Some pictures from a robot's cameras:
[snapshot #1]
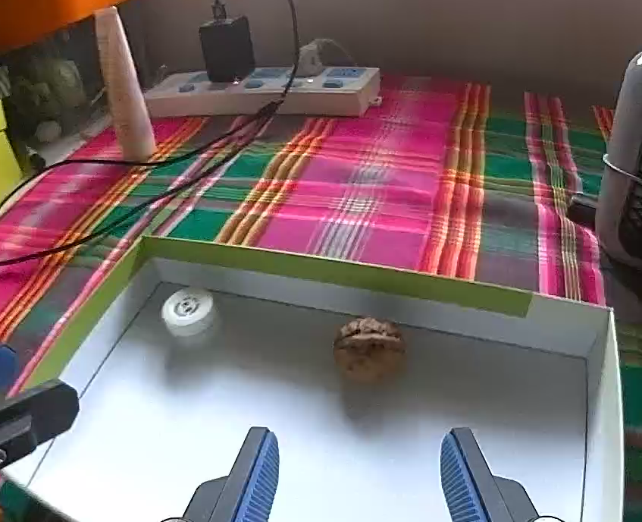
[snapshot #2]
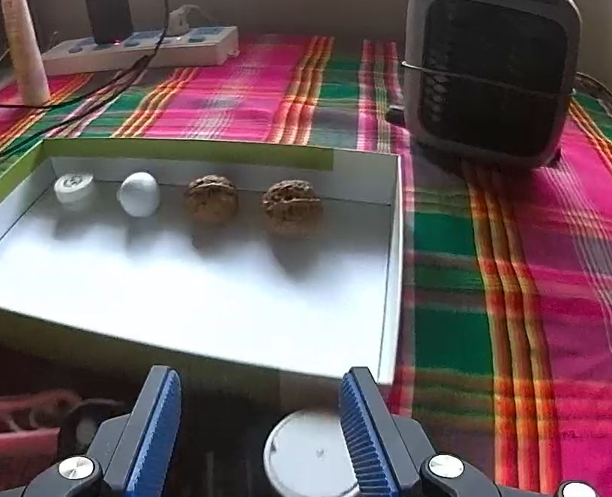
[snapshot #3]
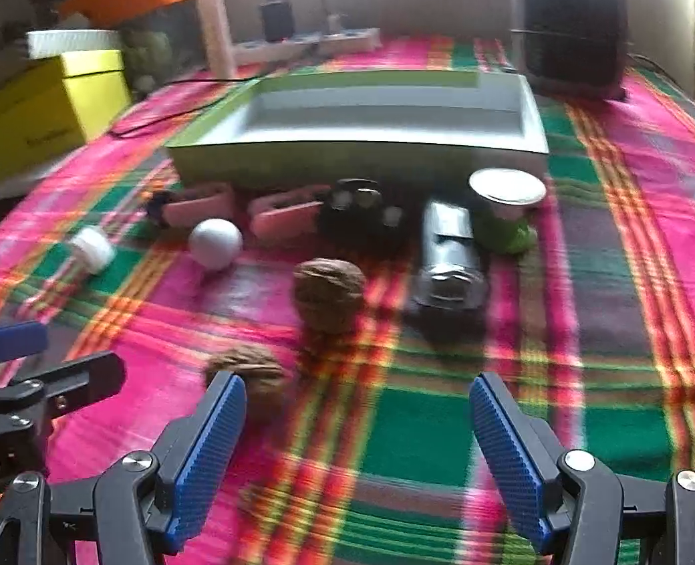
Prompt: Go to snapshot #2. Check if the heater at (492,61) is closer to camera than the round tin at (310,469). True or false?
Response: False.

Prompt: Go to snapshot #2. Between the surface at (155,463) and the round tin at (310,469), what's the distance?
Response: 5.8 centimetres.

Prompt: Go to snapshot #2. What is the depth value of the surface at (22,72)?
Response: 38.8 centimetres.

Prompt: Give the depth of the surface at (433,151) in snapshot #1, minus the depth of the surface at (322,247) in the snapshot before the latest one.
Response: 10.8 centimetres.

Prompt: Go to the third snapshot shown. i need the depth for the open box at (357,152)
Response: 22.1 centimetres.

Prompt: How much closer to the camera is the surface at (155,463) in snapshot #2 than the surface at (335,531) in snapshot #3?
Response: 2.6 centimetres.

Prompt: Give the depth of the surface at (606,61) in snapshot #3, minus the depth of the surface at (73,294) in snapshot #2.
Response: 7.2 centimetres.

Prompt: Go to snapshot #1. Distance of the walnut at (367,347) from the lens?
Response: 18.8 centimetres.

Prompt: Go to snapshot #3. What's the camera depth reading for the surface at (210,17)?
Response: 44.1 centimetres.

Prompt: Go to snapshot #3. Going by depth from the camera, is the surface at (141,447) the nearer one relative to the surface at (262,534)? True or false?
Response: False.

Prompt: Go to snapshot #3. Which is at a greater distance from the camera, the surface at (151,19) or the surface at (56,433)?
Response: The surface at (151,19).

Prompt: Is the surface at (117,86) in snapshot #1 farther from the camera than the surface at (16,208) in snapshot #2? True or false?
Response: True.

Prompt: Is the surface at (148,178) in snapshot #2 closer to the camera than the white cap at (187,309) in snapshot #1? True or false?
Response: False.

